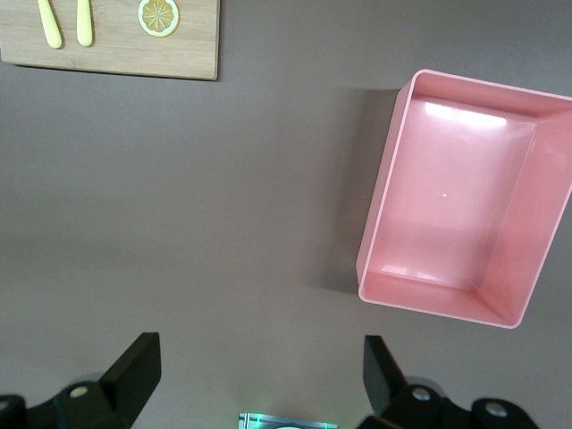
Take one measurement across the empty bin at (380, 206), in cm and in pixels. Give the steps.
Real size: about 32.5 cm
Edge pixels: (446, 315), (491, 82)
Size in pixels = sqrt((491 - 446)^2 + (315 - 82)^2) = 237 px
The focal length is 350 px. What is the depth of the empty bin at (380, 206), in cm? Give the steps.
Distance from the camera = focal length * real size / size in pixels = 350 * 32.5 / 237 = 48.0 cm
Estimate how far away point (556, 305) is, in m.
0.591
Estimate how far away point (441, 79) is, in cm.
44.3
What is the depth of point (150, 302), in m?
0.627
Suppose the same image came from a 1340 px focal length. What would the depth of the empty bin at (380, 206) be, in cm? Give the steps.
Distance from the camera = focal length * real size / size in pixels = 1340 * 32.5 / 237 = 183.8 cm
